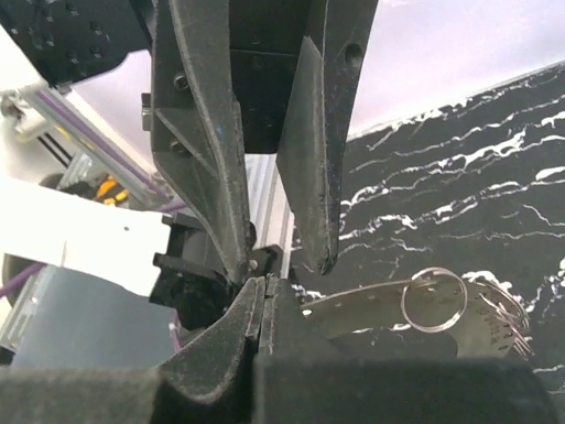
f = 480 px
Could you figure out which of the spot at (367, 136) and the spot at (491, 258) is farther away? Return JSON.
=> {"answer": "spot at (367, 136)"}
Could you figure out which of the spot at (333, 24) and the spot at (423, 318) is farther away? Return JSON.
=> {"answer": "spot at (423, 318)"}
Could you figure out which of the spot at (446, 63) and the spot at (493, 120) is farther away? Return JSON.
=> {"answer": "spot at (446, 63)"}
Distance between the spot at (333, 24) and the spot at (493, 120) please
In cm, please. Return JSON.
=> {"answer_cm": 41}
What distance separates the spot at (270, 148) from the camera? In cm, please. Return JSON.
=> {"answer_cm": 22}
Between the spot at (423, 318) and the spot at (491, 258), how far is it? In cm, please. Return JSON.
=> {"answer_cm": 8}
